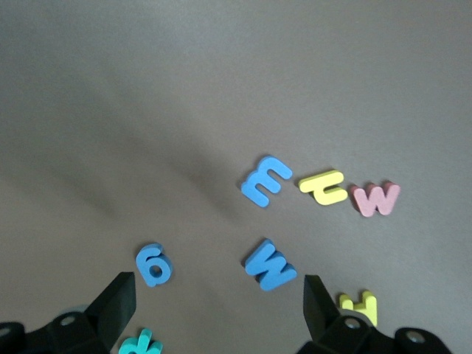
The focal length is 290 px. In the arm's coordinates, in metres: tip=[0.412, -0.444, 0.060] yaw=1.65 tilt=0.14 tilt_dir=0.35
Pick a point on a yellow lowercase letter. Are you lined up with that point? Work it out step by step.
Yellow lowercase letter: at (325, 186)
Going straight down, the gripper lands at: (222, 238)
Offset right in the picture ~ 0.080 m
Offset up in the picture ~ 0.043 m
Picture right, in the arm's axes = (cos(yaw), sin(yaw)) = (cos(1.65), sin(1.65)) = (-0.079, 0.997)
Picture up, in the arm's axes = (-sin(yaw), cos(yaw)) = (-0.997, -0.079)
Move = offset right * picture right + offset up * picture up = 0.080 * (-0.079, 0.997) + 0.043 * (-0.997, -0.079) = (-0.049, 0.076) m
Target = tip + move = (0.412, -0.444) + (-0.049, 0.076) = (0.363, -0.368) m
Distance to move = sqrt((-0.049)**2 + 0.076**2) = 0.090 m
Lined up (within 0.02 m)? 0.090 >= 0.02, so no
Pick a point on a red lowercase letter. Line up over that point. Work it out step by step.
Red lowercase letter: at (375, 198)
Going straight down, the gripper lands at: (222, 238)
Offset right in the picture ~ 0.119 m
Offset up in the picture ~ 0.033 m
Picture right, in the arm's axes = (cos(yaw), sin(yaw)) = (cos(1.65), sin(1.65)) = (-0.079, 0.997)
Picture up, in the arm's axes = (-sin(yaw), cos(yaw)) = (-0.997, -0.079)
Move = offset right * picture right + offset up * picture up = 0.119 * (-0.079, 0.997) + 0.033 * (-0.997, -0.079) = (-0.042, 0.116) m
Target = tip + move = (0.412, -0.444) + (-0.042, 0.116) = (0.370, -0.328) m
Distance to move = sqrt((-0.042)**2 + 0.116**2) = 0.123 m
Lined up before the move (within 0.02 m)? 0.123 >= 0.02, so no
